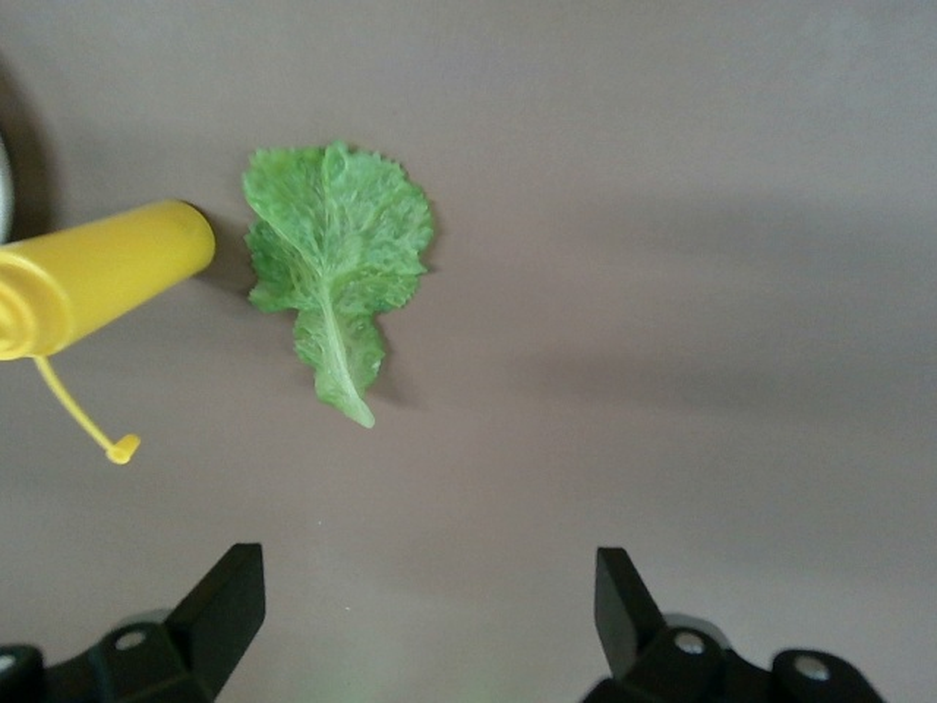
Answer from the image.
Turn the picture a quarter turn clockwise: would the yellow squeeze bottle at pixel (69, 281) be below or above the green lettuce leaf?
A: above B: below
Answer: A
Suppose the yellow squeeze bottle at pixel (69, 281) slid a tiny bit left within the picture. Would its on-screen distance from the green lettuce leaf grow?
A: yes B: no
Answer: A
